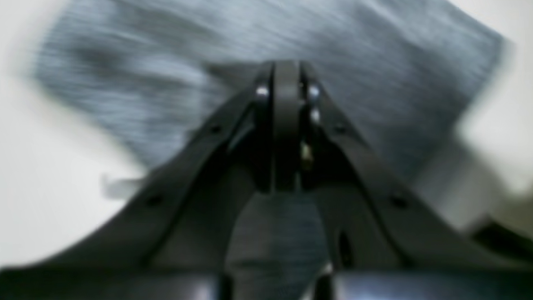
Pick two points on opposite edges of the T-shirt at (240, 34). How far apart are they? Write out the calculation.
Real span ≈ 27.0 cm
Opposite edges: (55, 25), (501, 47)
Span in the image = √((501 - 55)² + (47 - 25)²) = 447 px
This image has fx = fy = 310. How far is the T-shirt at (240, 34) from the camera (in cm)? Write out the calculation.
Depth = focal length × real span / span in the image = 310 × 27.0 / 447 = 18.7 cm
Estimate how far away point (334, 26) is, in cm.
18.0
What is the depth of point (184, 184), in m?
0.07
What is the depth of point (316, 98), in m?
0.10
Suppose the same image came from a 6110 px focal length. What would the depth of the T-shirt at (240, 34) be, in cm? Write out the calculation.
Depth = focal length × real span / span in the image = 6110 × 27.0 / 447 = 369.1 cm
